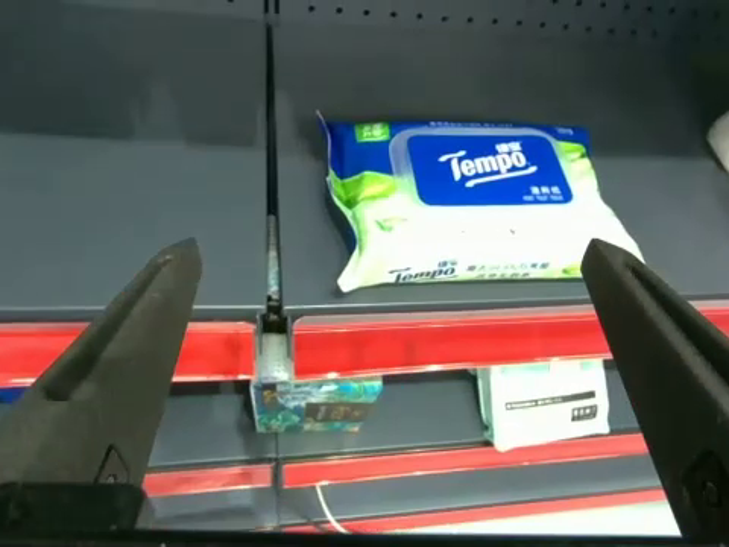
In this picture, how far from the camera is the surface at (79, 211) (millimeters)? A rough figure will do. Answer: The image puts the surface at (79, 211) at a depth of 301 millimeters.
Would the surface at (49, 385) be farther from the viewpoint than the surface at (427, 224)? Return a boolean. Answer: False
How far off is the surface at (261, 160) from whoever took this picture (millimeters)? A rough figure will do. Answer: In camera coordinates, the surface at (261, 160) has a depth of 347 millimeters.
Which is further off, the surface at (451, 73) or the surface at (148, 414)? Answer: Between the surface at (451, 73) and the surface at (148, 414), the more distant from the lens is the surface at (451, 73).
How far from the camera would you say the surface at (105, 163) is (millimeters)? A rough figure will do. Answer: Looking through the camera, the surface at (105, 163) is about 323 millimeters away.
